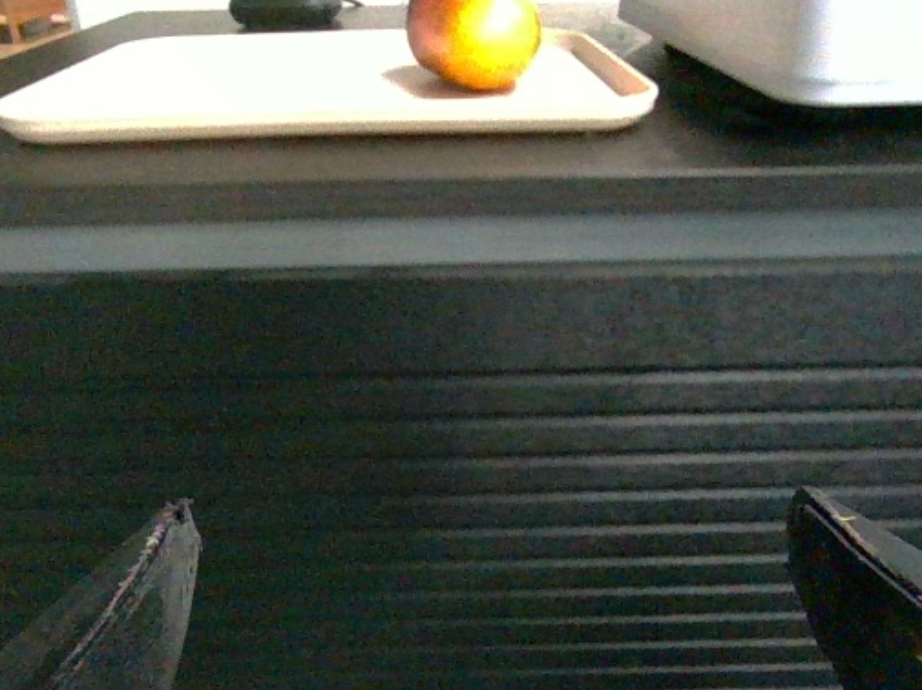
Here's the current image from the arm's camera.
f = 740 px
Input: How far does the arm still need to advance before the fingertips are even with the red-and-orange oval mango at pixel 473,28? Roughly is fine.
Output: 12 in
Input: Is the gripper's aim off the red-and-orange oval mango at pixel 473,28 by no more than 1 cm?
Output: No
